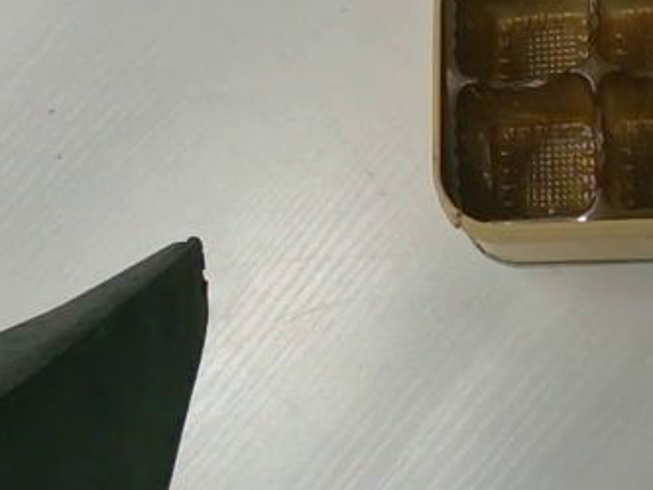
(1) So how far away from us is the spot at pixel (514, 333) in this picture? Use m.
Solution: About 0.284 m.
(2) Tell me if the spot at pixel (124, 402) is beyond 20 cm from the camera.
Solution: No.
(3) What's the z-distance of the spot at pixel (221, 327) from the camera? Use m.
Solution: About 0.318 m.
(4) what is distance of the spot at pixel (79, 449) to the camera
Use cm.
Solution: About 10.6 cm.
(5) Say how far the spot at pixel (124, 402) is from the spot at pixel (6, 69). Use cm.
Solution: About 28.8 cm.
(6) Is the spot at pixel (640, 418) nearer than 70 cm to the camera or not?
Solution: Yes.
